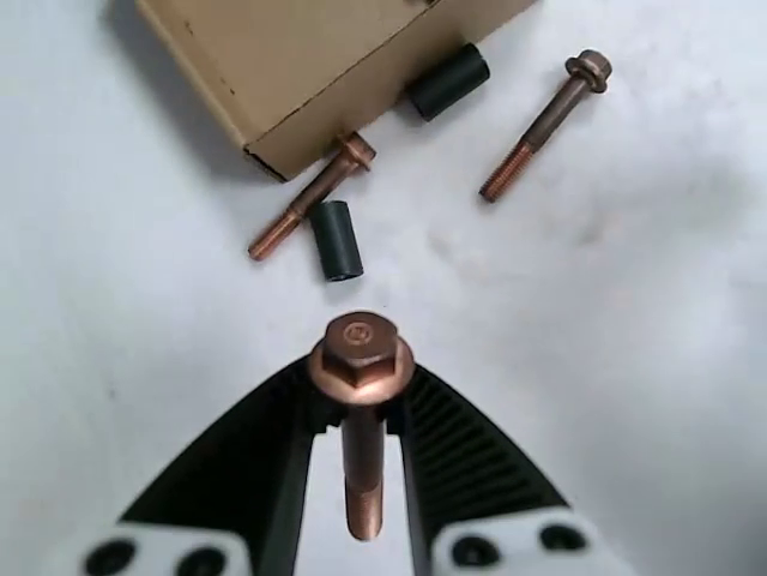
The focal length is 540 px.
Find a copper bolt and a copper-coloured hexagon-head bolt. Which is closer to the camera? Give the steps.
Copper bolt: pixel (355, 155), depth ≈ 23.7 cm
Copper-coloured hexagon-head bolt: pixel (361, 365), depth ≈ 11.5 cm
Depths: 11.5 < 23.7
Closer to the camera: copper-coloured hexagon-head bolt
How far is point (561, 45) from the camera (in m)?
0.244
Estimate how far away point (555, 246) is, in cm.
23.6
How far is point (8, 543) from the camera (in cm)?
26.4
